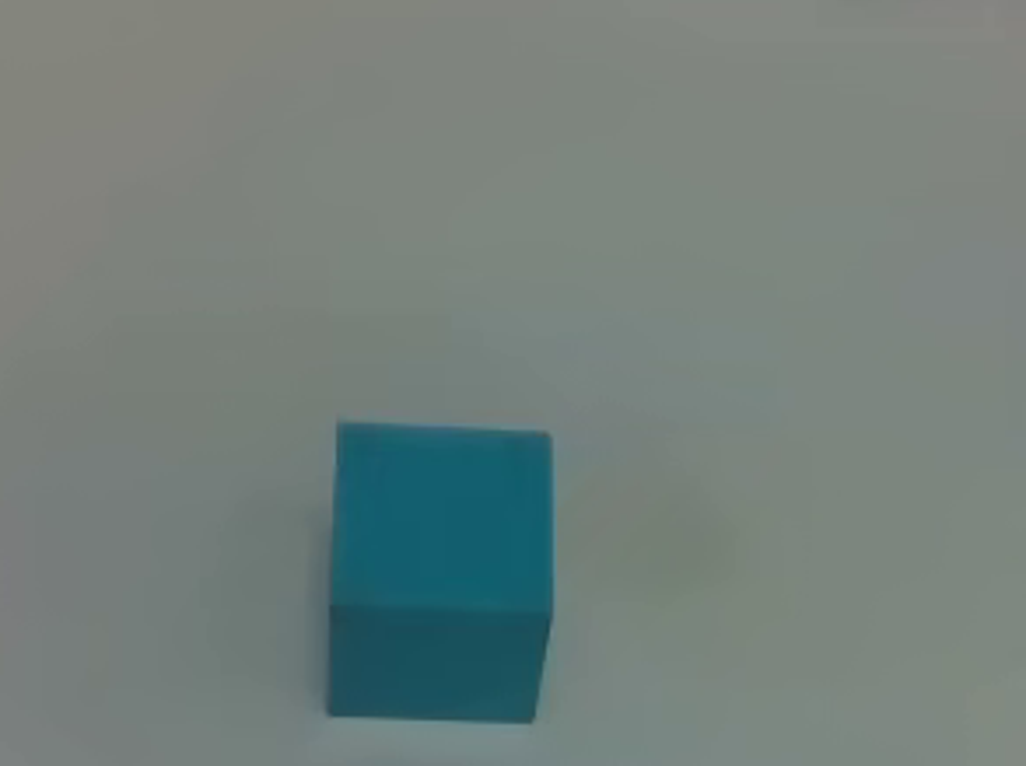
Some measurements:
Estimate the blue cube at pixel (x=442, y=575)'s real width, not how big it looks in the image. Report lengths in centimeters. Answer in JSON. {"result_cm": 3.8}
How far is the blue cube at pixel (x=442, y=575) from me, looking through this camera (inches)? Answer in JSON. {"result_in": 14.3}
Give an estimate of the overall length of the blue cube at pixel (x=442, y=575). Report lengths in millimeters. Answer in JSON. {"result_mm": 54}
